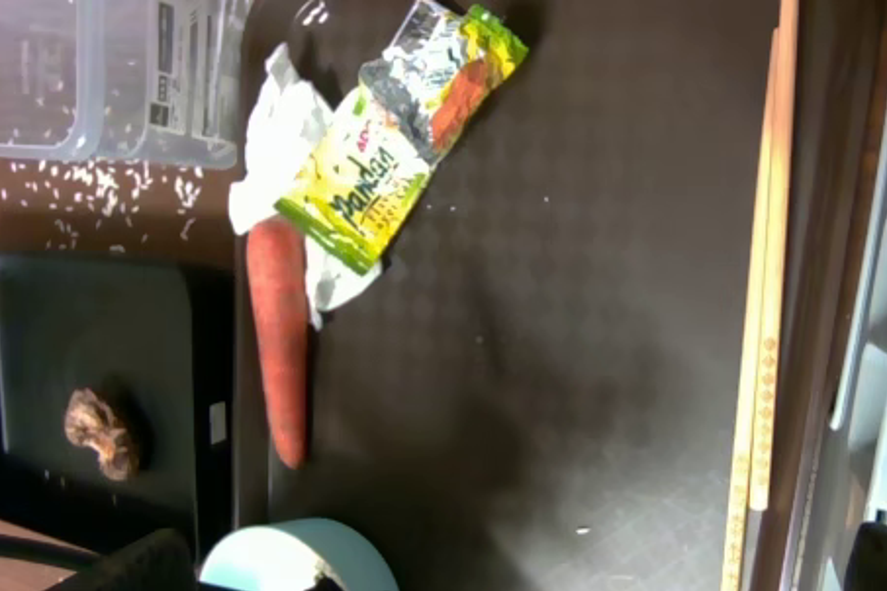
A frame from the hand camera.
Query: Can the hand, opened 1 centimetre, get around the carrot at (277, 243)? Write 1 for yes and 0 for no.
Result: 0
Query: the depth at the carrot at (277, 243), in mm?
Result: 322 millimetres
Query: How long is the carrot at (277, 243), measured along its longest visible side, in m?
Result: 0.133 metres
